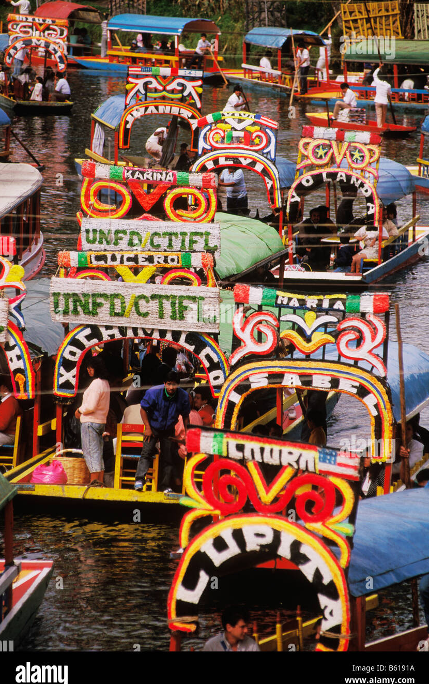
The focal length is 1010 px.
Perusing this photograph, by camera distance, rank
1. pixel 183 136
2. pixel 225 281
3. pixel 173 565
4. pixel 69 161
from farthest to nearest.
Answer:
1. pixel 183 136
2. pixel 69 161
3. pixel 225 281
4. pixel 173 565

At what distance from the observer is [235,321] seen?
11.0 metres

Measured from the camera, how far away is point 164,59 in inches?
1766

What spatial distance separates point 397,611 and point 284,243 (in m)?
11.4

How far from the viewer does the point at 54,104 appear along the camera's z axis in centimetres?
3666

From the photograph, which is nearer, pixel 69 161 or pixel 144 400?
pixel 144 400

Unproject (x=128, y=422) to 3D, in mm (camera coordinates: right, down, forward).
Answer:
(-1095, 1032, 12988)

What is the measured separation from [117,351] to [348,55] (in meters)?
25.7

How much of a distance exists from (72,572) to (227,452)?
4618 mm

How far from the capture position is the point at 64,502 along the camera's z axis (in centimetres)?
1251

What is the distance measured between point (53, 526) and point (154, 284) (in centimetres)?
328

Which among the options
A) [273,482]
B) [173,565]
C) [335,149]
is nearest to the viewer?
[273,482]

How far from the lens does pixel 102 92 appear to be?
4159 cm

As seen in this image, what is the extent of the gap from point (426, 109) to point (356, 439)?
26.7 metres

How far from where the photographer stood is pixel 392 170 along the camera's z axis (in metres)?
23.7

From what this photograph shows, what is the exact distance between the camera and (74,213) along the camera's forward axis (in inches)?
1050

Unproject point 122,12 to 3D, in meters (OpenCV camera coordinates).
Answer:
(-4.66, -16.64, 51.23)

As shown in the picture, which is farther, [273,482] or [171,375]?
[171,375]

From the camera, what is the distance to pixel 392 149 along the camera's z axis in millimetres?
33820

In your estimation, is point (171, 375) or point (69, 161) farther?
point (69, 161)

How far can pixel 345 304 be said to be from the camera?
11271 mm

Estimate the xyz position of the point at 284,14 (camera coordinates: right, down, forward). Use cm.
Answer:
(330, -1555, 4810)

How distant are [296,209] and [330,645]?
1524 centimetres
